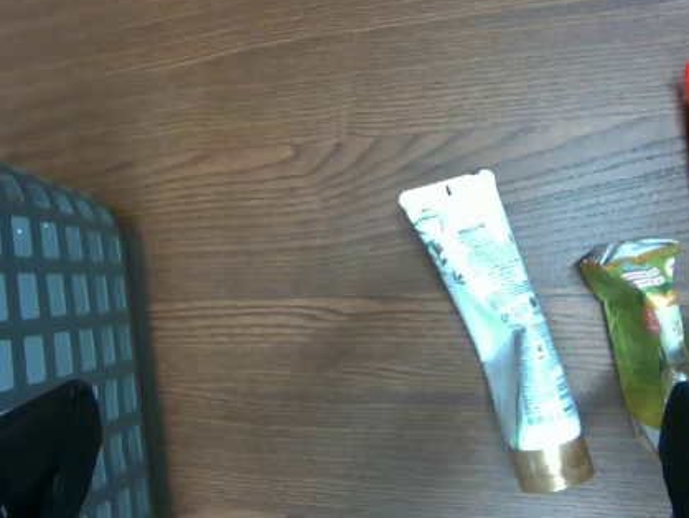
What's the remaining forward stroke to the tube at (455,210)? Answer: Around 10.5 in to go.
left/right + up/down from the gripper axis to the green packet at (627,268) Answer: Move the gripper 6.1 in right and 3.7 in down.
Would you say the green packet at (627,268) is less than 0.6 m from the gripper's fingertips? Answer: Yes
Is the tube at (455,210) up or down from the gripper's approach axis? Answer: In gripper coordinates, pointing straight at the tube at (455,210) requires the gripper to move down.
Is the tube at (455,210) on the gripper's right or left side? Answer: Right, as far as I can tell.
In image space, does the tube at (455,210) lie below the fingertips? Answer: No.
